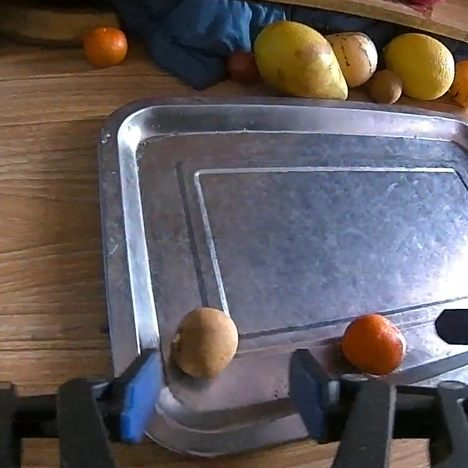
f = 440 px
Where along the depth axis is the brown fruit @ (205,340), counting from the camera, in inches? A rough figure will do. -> 7 inches.
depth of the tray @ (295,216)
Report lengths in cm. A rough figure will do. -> 24 centimetres.
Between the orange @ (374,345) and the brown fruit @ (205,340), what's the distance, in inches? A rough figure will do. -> 3 inches.
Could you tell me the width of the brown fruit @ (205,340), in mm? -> 26 millimetres.
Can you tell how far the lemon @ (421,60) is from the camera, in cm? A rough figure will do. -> 30 centimetres.
